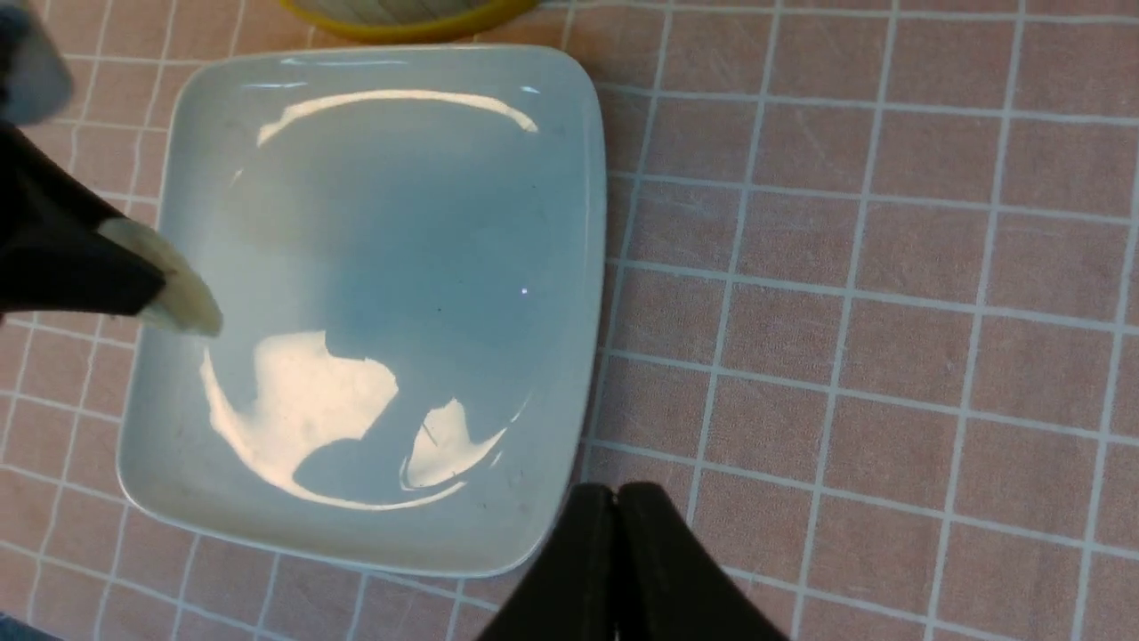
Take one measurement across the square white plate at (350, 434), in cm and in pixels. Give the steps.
Physical size ~ 24.3 cm
Edges: (330, 559), (415, 48)
Size in the image = sqrt((415 - 330)**2 + (559 - 48)**2) = 518 px
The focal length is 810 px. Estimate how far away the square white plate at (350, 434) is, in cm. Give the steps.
Distance = focal length * physical size / size in the image = 810 * 24.3 / 518 = 38.0 cm
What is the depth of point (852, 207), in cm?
33.3
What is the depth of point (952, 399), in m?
0.31
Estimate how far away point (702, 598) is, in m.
0.08
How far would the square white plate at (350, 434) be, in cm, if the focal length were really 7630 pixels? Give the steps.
Distance = focal length * physical size / size in the image = 7630 * 24.3 / 518 = 357.9 cm
